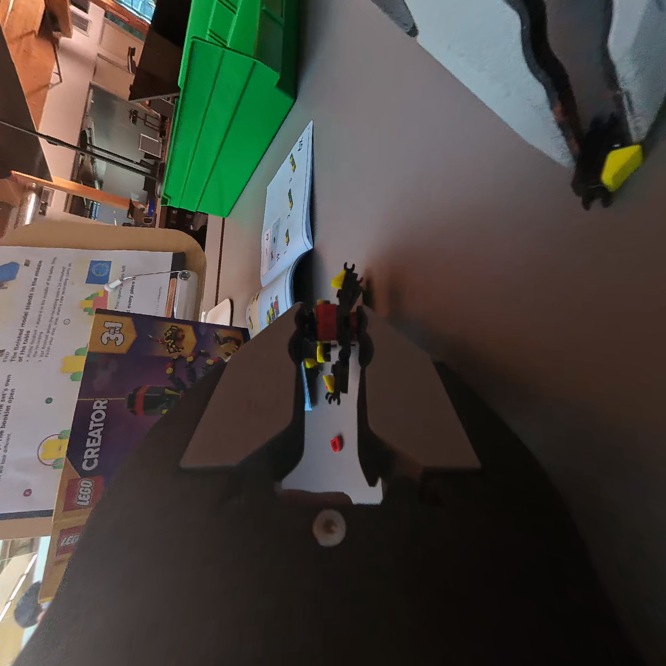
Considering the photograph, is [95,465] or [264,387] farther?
[95,465]

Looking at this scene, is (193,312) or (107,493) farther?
(193,312)

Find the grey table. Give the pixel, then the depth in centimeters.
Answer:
[468,288], 11.6 centimeters

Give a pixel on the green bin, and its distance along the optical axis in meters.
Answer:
(230,108), 0.300 meters

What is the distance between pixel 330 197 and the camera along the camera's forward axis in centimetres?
21.8

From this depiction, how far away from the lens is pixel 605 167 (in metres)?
0.08

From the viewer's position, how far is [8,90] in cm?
365.2

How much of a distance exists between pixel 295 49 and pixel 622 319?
1.326 ft

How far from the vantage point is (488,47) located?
0.250 ft

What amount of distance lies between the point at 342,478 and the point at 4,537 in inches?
13.39

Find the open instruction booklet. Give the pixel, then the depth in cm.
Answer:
(288,202), 27.7 cm

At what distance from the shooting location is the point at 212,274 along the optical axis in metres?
0.56

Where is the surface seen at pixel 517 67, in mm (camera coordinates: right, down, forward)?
(50, -72, 76)

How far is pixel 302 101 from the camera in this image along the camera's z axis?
28.6 centimetres

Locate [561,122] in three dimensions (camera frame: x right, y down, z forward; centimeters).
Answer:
(6.5, -6.0, 8.0)

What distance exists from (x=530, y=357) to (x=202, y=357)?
0.26 m

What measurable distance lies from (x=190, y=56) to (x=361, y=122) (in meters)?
0.18

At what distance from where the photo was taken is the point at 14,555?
423.7 cm

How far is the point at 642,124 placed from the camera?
0.242ft

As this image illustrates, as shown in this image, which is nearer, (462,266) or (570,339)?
(570,339)
